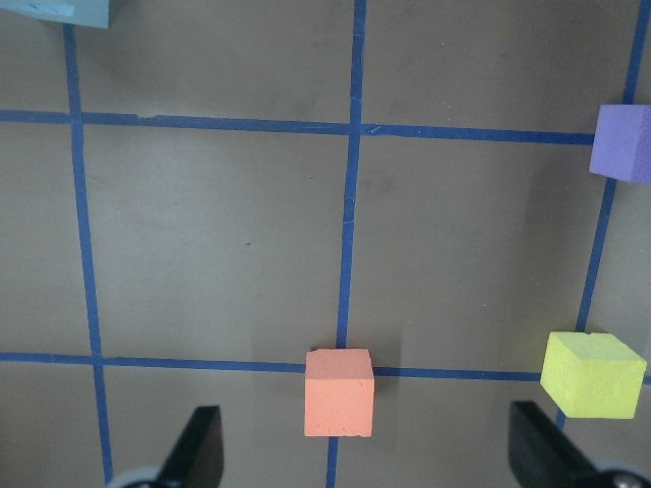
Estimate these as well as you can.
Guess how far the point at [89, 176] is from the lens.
42.9cm
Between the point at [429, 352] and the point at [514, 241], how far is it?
13.7cm
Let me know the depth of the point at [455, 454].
50.9cm
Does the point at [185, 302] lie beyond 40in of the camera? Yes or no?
no
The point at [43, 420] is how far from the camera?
49.7cm
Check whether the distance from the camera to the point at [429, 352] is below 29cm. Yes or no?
no
